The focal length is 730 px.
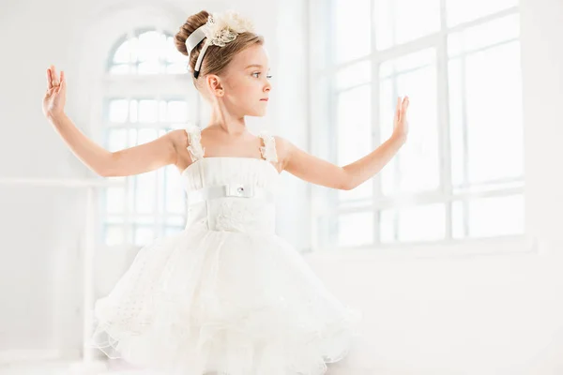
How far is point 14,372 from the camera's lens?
11.3ft

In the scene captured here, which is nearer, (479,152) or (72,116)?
(479,152)

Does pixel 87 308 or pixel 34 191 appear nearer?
pixel 87 308

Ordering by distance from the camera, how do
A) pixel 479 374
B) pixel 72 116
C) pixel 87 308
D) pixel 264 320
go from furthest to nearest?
pixel 72 116 → pixel 87 308 → pixel 479 374 → pixel 264 320

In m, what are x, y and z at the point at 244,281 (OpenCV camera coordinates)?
(-0.08, 0.21, 1.61)

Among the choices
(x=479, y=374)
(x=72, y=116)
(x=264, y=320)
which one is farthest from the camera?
(x=72, y=116)

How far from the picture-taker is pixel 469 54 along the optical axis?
9.32 feet

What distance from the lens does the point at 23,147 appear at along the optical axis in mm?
4109

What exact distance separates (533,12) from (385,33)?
1.14 meters

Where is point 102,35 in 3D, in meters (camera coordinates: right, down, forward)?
(-1.00, -0.86, 4.07)

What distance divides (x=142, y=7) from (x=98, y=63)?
1.29 ft

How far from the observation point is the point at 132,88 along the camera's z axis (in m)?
4.04

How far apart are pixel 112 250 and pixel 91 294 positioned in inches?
31.0

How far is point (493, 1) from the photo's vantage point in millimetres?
2740

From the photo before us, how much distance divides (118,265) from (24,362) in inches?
27.4

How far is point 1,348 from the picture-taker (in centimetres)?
399

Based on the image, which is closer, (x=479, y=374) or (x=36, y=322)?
(x=479, y=374)

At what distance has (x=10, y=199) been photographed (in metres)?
4.12

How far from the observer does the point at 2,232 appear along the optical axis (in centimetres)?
409

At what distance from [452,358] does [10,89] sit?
2.88m

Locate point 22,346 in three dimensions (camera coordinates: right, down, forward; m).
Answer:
(-1.44, 0.88, 4.02)

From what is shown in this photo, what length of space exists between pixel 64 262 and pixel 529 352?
2.66m

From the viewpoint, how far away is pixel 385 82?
3.33 m
